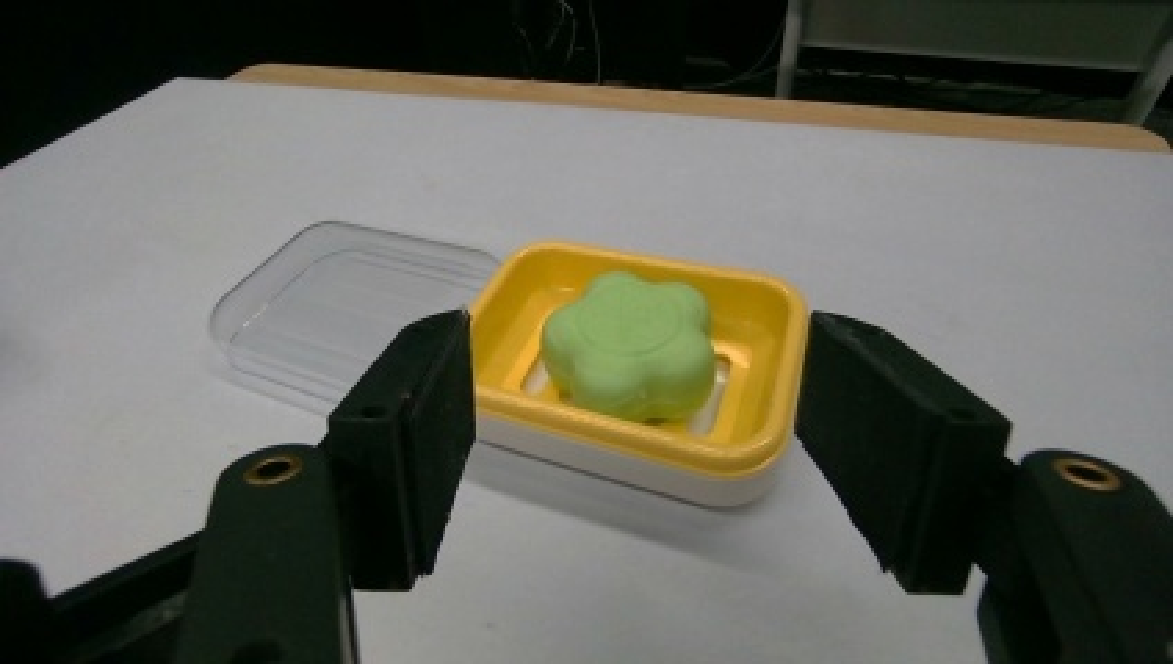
> Depth check: which is nearer the camera, the dish or the lid? Format: JSON
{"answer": "dish"}
> In the real world, how wide is the soap? Answer in millimeters. Format: JSON
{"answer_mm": 63}
